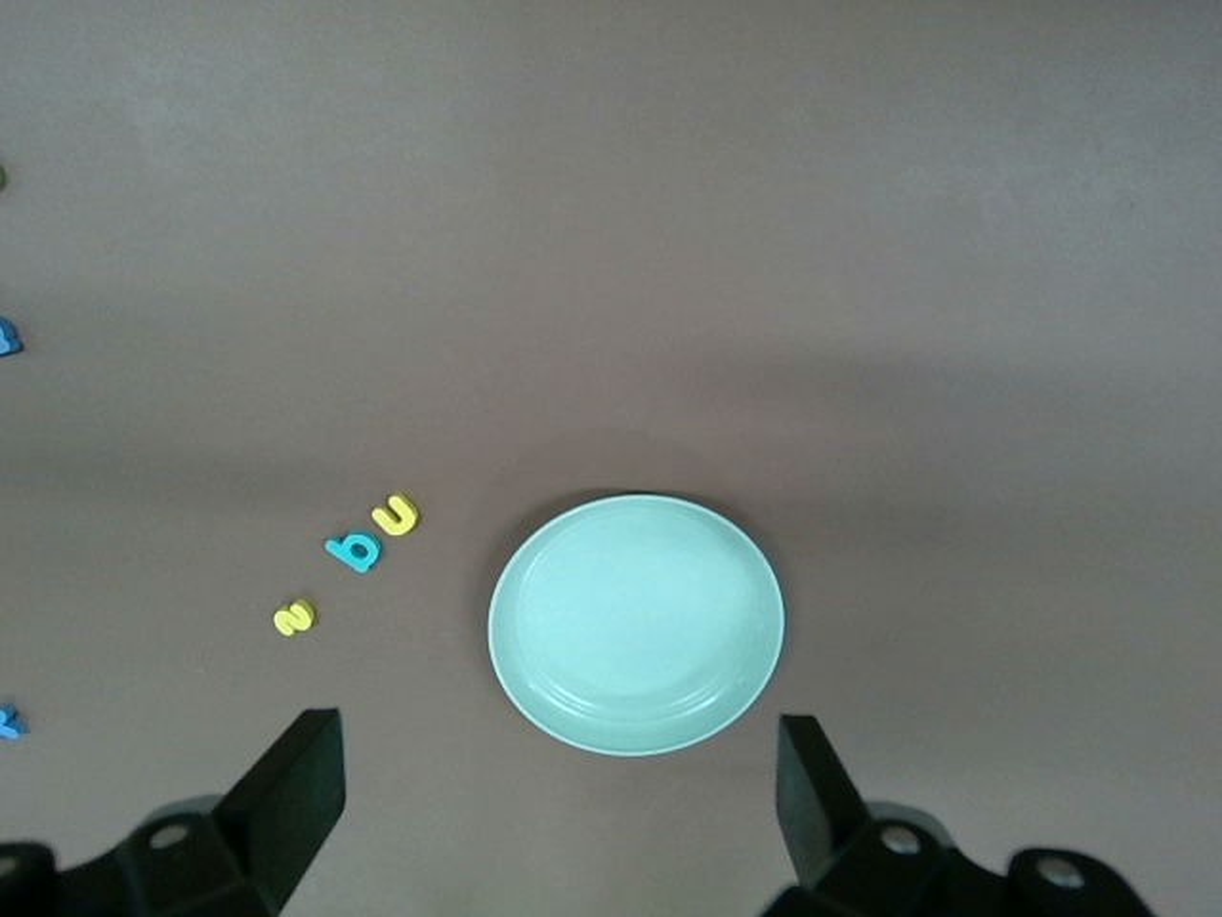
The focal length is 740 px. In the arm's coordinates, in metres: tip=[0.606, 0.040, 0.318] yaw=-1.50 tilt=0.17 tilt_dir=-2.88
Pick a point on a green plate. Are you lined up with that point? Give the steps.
Green plate: at (634, 623)
Spot straight below the gripper: (575, 412)
Error right in the image ≈ 0.037 m
Error up in the image ≈ -0.152 m
Image right, in the arm's axes = (cos(yaw), sin(yaw)) = (cos(-1.50), sin(-1.50)) = (0.071, -0.997)
Image up, in the arm's axes = (-sin(yaw), cos(yaw)) = (0.997, 0.071)
Move = error right × image right + error up × image up = 0.037 × (0.071, -0.997) + (-0.152) × (0.997, 0.071) = (-0.149, -0.048) m
New position = tip + move = (0.606, 0.040) + (-0.149, -0.048) = (0.457, -0.008) m
Distance to move = √((-0.149)² + (-0.048)²) = 0.157 m
Lined up (within 0.02 m)? 0.157 ≥ 0.02, so no
